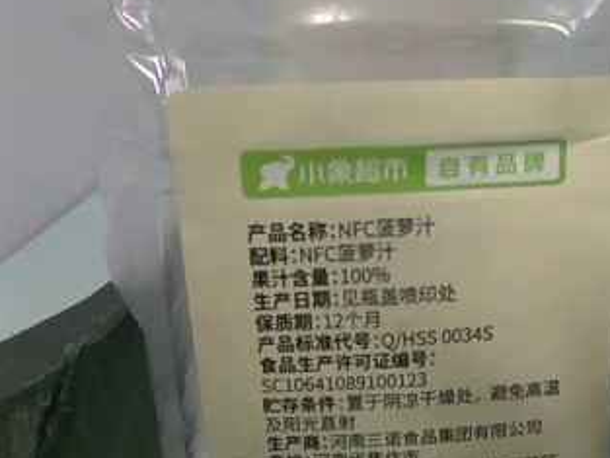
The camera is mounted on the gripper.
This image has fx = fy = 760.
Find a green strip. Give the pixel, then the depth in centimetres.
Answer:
[404, 164], 9 centimetres
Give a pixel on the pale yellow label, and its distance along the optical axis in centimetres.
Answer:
[404, 332], 9 centimetres
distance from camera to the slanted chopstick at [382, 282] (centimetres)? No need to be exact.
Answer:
not found
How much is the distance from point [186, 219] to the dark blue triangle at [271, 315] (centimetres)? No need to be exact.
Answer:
no dark blue triangle visible
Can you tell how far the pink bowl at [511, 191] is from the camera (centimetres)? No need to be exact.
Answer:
no pink bowl in view
